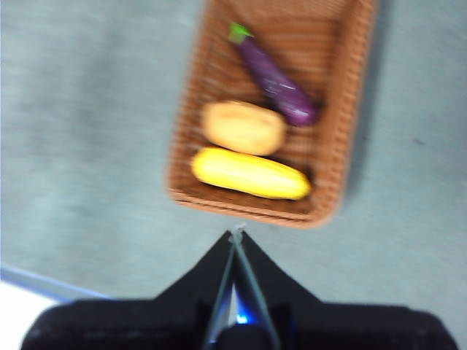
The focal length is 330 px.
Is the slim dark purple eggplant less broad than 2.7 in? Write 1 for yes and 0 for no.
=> 1
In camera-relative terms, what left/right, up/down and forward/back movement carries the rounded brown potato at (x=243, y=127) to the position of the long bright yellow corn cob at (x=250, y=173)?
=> Right 0.3 in, then down 2.0 in, then forward 0.4 in.
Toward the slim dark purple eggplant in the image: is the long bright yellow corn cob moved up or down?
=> Up.
